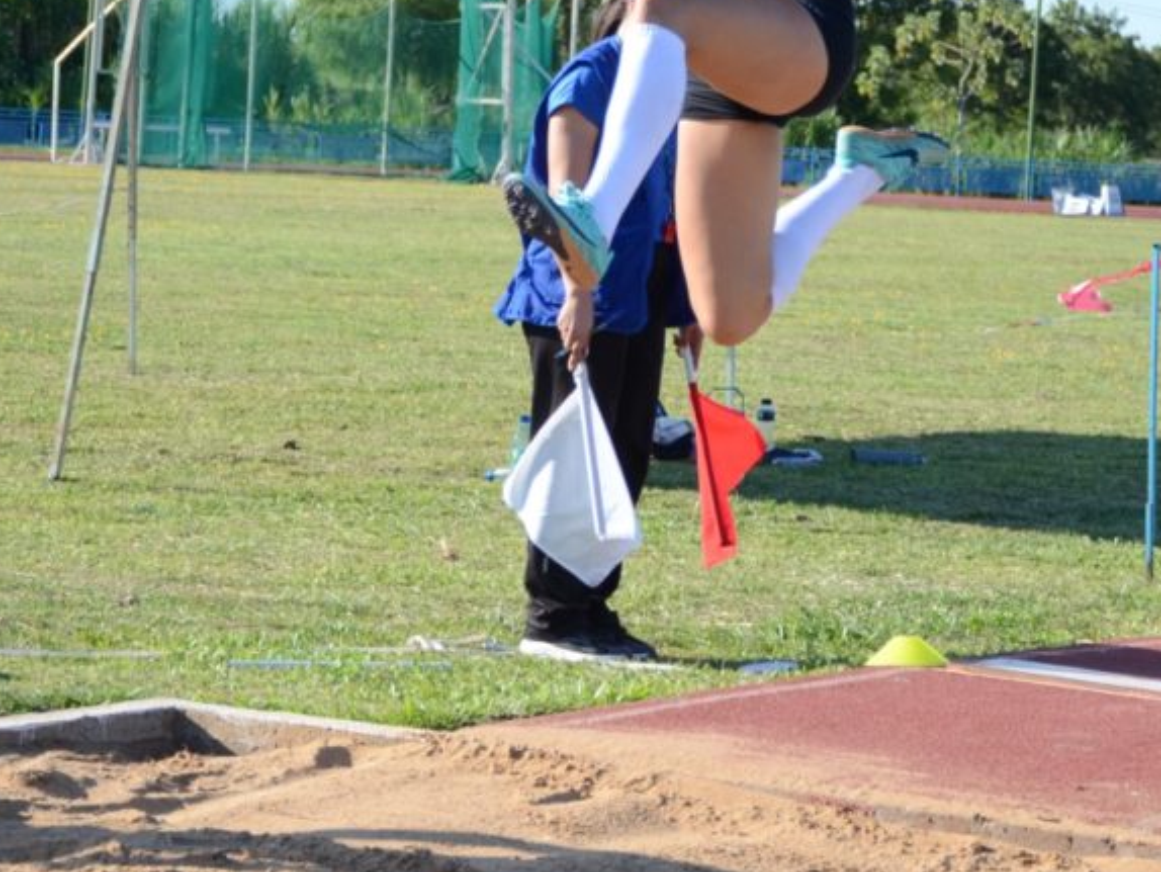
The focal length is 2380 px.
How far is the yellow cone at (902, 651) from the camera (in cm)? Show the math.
Edges: (865, 660), (948, 660)
Actual size ≈ 21.7 cm
Size in pixels = 948 - 865 = 83 px
Depth = focal length × actual size / size in pixels = 2380 × 21.7 / 83 = 622.2 cm
